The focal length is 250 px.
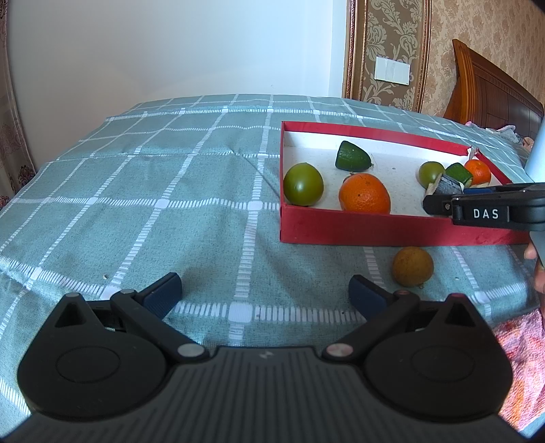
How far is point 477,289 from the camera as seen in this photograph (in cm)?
14.1

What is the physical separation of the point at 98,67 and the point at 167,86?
0.895ft

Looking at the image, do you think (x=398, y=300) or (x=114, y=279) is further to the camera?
(x=114, y=279)

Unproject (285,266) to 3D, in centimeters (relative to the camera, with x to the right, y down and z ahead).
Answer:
(1.3, 3.4, 16.9)

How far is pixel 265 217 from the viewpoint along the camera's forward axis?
0.691 ft

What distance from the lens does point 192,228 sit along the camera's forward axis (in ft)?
0.65

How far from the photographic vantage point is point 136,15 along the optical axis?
545mm

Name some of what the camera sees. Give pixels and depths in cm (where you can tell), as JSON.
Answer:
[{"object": "teal checked bedspread", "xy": [153, 191], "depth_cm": 24.0}, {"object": "pink cloth", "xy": [521, 348]}, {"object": "wooden headboard", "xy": [494, 92]}, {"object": "box", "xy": [375, 228], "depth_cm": 17.0}, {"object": "brown round fruit", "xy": [413, 266], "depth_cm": 14.0}]

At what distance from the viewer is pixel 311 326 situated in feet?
0.43

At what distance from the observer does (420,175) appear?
248mm

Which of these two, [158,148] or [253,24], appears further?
[253,24]

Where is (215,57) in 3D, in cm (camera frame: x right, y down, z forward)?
(-16.3, -51.7, 70.3)

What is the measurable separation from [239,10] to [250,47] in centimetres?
14.2

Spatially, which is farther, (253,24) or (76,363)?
(253,24)

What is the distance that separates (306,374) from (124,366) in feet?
0.15

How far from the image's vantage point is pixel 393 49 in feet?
2.29

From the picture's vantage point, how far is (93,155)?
321 mm

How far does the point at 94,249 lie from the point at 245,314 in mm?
137
